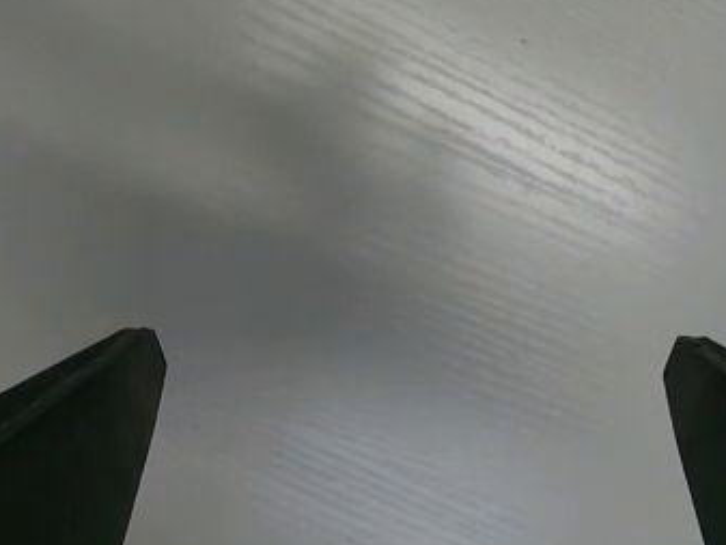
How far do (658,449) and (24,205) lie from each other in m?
0.22

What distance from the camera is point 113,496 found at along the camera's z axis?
0.429ft

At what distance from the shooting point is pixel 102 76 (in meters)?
0.26

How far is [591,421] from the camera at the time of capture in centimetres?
28.6

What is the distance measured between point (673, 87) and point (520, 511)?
0.498ft

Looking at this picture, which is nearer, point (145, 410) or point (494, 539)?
point (145, 410)

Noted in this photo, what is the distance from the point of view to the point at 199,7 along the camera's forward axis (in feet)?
0.84

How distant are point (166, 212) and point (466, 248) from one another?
3.73 inches

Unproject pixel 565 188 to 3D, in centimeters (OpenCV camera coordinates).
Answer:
(6.6, -2.7, 27.0)

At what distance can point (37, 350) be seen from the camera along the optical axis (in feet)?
0.90

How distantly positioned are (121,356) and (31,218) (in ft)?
0.49

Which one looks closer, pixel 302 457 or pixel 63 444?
pixel 63 444

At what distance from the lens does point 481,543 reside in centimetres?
29.5

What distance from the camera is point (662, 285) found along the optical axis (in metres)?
0.28

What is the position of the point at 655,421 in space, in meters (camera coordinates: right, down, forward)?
(0.101, 0.051, 0.287)

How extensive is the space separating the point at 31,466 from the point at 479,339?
19.2 centimetres

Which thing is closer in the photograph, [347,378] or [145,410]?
[145,410]

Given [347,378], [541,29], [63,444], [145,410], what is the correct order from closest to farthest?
[63,444] → [145,410] → [541,29] → [347,378]

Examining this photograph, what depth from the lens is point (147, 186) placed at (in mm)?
265

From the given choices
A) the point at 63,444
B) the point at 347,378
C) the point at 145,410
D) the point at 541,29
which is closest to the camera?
the point at 63,444

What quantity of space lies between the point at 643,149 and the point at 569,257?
4.2 centimetres

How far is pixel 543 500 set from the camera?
0.29 m

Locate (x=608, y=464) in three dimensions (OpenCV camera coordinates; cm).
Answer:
(8.5, 6.6, 29.0)
